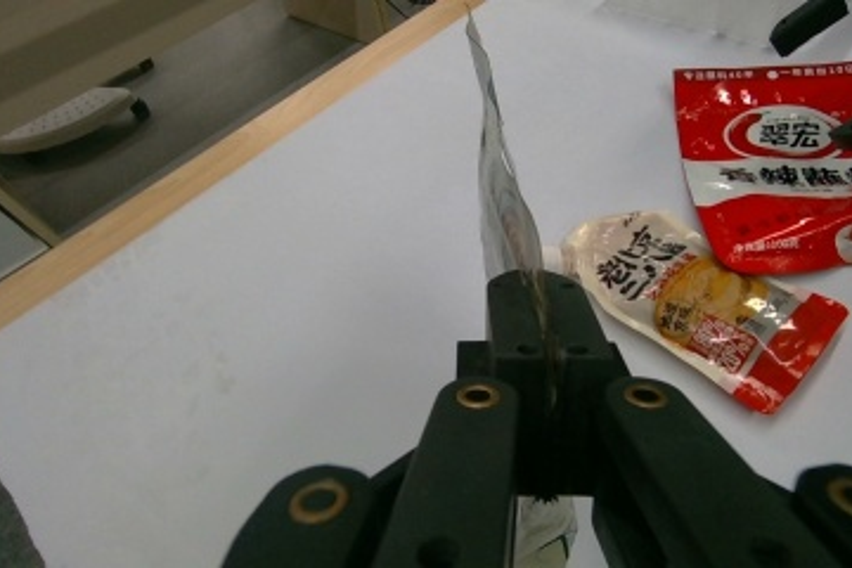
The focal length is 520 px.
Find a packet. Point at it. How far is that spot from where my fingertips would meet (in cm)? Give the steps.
Where the fingertips would meet: pixel (520, 318), depth ≈ 11.4 cm
Packet: pixel (749, 327), depth ≈ 27.8 cm
Ahead = object depth - fingertip depth = 27.8 - 11.4 = 16.4 cm
Right of the fingertips ≈ 13.9 cm
Down from the fingertips ≈ 1.6 cm
Distance = √(ahead² + right² + down²) = √(16.4² + 13.9² + 1.6²) = 21.6 cm
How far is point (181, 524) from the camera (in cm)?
27.3
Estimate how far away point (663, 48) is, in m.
0.489
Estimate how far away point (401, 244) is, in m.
0.376
